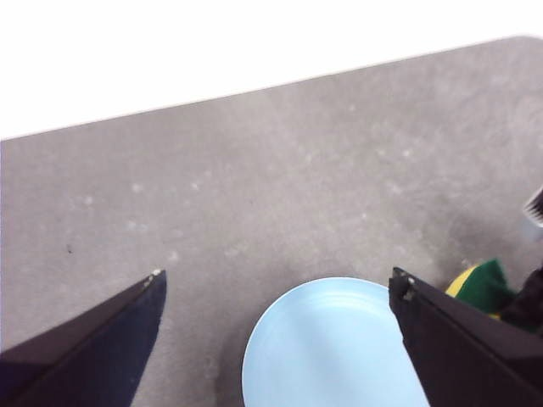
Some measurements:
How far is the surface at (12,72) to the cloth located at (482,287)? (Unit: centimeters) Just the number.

68.5

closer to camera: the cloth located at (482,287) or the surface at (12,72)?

cloth located at (482,287)

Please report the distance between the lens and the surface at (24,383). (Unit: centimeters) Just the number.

6.7

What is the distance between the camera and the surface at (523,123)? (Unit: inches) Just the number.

27.1

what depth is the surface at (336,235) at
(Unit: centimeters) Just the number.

50.6

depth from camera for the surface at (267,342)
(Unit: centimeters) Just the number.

38.8

